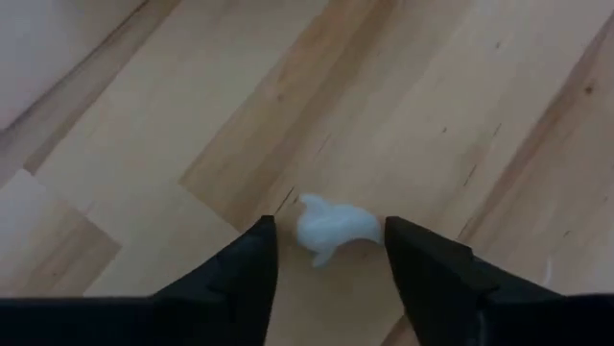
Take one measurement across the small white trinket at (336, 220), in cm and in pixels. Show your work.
Actual span: about 2.6 cm
Opposite edges: (297, 236), (366, 209)
Span in the image = sqrt((366 - 297)^2 + (236 - 209)^2) = 74 px
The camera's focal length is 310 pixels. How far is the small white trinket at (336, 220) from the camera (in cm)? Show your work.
Depth = focal length * actual span / span in the image = 310 * 2.6 / 74 = 10.9 cm
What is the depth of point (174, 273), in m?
0.10
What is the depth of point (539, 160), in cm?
11.5
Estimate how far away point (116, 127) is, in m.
0.11
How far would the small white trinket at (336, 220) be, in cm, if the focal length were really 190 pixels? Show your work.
Depth = focal length * actual span / span in the image = 190 * 2.6 / 74 = 6.7 cm
